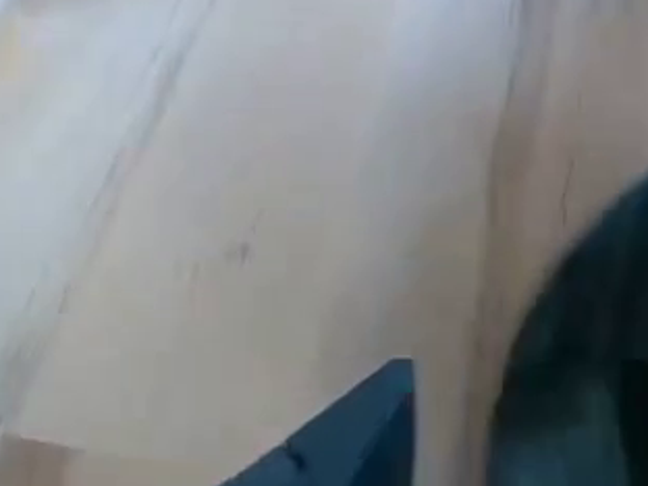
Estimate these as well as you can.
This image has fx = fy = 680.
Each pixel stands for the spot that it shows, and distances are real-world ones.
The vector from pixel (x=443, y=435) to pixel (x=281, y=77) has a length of 9.3 cm.
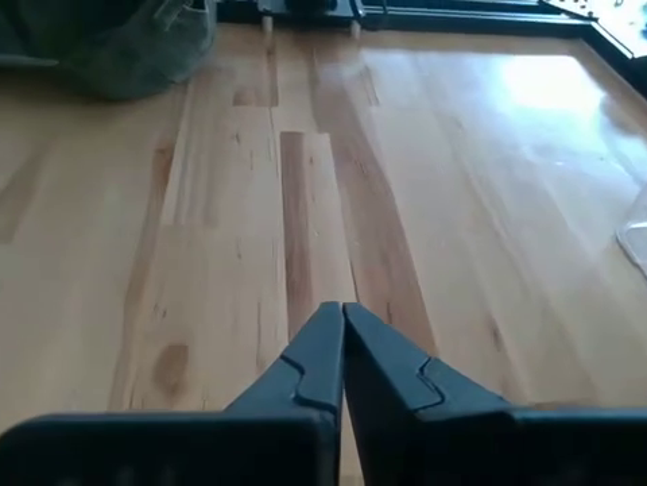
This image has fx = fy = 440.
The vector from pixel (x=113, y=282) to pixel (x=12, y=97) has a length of 24.7 cm.
